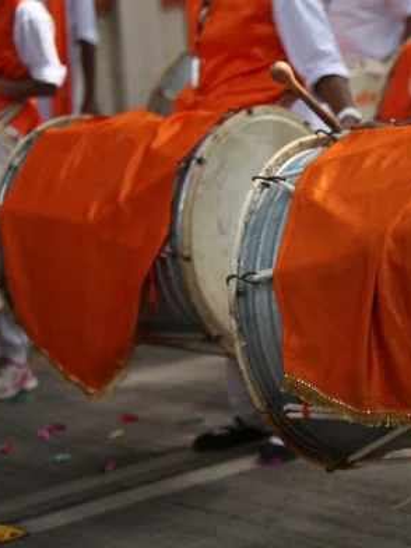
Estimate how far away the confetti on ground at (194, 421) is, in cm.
907.8
